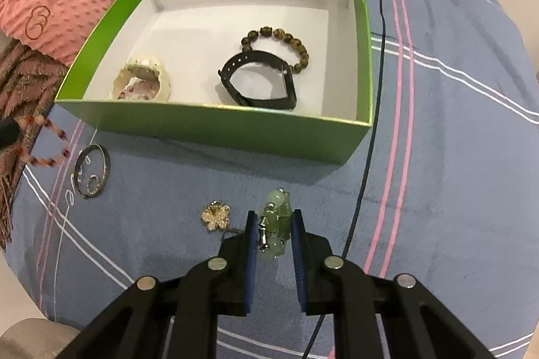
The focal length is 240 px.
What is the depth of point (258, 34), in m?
0.228
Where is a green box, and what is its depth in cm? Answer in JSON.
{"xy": [217, 129], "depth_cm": 15.6}
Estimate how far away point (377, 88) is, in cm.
20.0
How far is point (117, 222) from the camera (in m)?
0.178
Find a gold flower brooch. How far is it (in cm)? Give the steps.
Pixel: (214, 214)
Edges: (215, 200), (215, 231)
Span in the image = 231 − 200 = 31 px
Real span ≈ 2.3 cm
Distance = focal length × real span / span in the image = 240 × 2.3 / 31 = 17.8 cm
